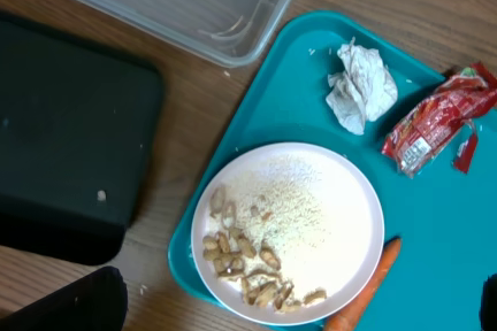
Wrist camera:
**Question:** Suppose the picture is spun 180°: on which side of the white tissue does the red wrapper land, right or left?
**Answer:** left

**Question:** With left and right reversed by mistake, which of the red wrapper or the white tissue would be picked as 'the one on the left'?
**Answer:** the red wrapper

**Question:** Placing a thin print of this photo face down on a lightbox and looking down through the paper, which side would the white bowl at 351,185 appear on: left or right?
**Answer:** left

